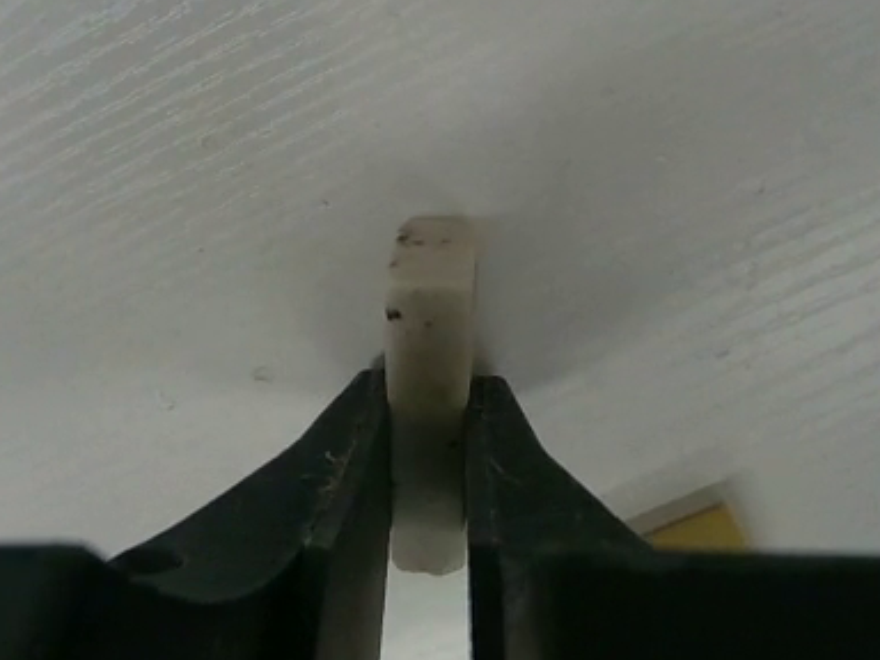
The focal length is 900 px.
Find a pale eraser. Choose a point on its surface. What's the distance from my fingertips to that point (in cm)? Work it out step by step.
Where the fingertips would meet: pixel (427, 391), depth: about 14.9 cm
Pale eraser: pixel (434, 287), depth: about 11.9 cm
Ahead = object depth - fingertip depth = 11.9 - 14.9 = -3.0 cm
Right of the fingertips: about 0.2 cm
Down from the fingertips: about -1.7 cm
Straight-line distance = sqrt(ahead^2 + right^2 + down^2) = sqrt((-3.0)^2 + 0.2^2 + (-1.7)^2) = 3.5 cm
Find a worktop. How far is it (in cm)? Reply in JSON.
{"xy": [791, 46], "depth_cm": 12.4}
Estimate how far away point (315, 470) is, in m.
0.098
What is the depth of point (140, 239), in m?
0.132
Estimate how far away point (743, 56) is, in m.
0.124
